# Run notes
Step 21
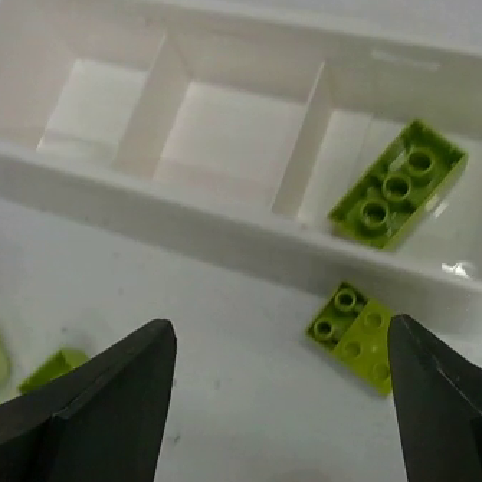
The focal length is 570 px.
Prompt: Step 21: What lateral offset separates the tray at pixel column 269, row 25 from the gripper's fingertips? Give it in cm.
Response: left by 0.8

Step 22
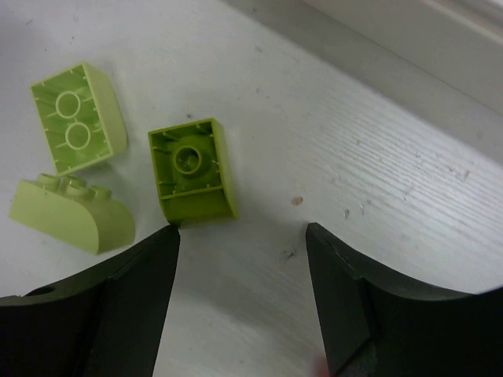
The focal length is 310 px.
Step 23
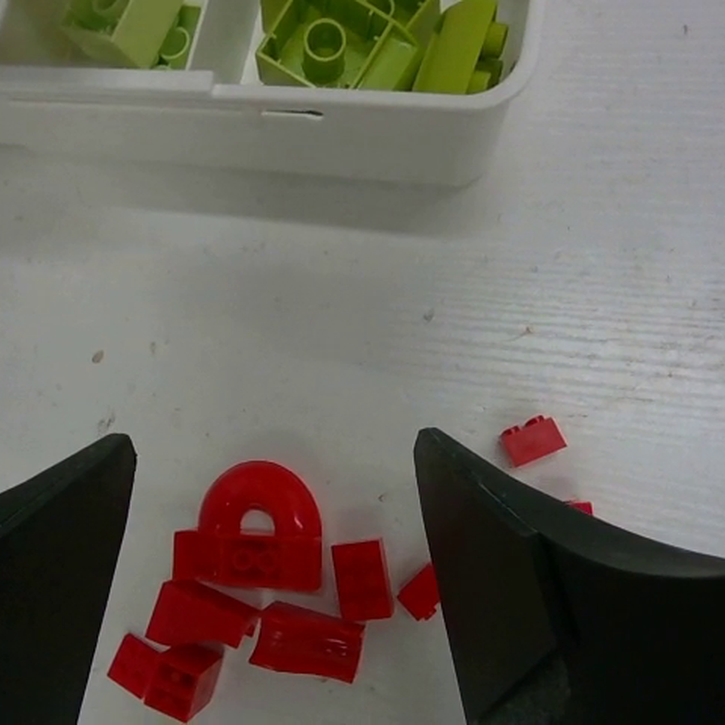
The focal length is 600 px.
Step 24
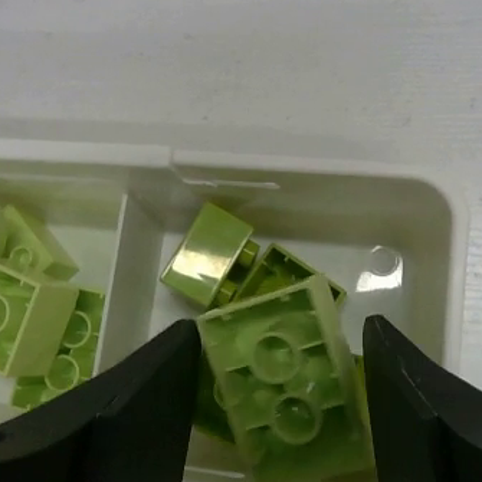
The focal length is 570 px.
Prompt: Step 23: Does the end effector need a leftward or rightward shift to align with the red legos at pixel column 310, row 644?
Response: right

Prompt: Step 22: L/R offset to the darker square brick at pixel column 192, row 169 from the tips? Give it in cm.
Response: left by 2.2

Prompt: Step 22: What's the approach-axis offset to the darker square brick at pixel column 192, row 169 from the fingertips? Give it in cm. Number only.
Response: 1.8

